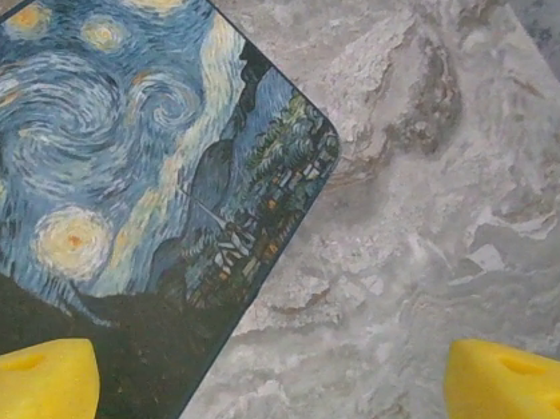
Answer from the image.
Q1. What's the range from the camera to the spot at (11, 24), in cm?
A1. 16.7cm.

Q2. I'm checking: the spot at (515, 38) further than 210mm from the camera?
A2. Yes.

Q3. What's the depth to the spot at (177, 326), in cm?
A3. 17.4cm.

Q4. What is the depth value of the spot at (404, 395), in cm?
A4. 31.2cm.

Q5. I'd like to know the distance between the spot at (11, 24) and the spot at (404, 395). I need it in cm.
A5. 27.5cm.

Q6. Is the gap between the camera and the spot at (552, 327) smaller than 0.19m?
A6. No.

